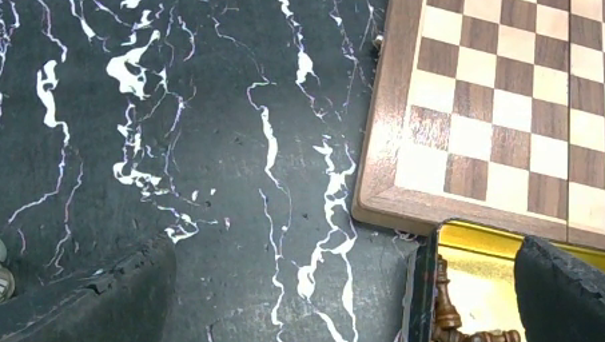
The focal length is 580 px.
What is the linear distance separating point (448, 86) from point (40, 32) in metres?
0.291

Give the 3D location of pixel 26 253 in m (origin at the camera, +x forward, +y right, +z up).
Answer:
(0.360, -0.165, -0.049)

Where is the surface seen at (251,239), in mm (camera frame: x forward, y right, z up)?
(376, -31, -44)

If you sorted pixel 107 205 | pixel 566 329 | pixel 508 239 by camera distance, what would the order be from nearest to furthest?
pixel 566 329 → pixel 508 239 → pixel 107 205

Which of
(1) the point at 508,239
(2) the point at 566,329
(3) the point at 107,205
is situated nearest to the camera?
(2) the point at 566,329

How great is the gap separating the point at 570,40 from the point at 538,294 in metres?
0.376

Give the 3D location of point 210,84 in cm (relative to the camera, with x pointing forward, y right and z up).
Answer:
(41.9, -6.4, 6.1)

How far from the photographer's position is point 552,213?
14.79 inches

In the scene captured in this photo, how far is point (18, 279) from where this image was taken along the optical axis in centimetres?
35.3

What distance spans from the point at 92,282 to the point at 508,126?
35.0 centimetres

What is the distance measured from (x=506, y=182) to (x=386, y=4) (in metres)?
0.180

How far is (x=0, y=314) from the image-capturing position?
3.71 inches

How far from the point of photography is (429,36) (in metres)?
0.427

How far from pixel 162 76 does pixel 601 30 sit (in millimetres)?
345

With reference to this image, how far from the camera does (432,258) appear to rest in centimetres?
33.2

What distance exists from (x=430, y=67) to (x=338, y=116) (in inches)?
3.00

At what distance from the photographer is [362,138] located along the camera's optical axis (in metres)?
0.414

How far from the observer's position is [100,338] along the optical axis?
10.7 cm

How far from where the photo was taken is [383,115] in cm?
39.5

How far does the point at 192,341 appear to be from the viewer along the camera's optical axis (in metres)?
0.347

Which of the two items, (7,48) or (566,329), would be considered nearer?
(566,329)

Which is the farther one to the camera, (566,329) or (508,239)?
(508,239)
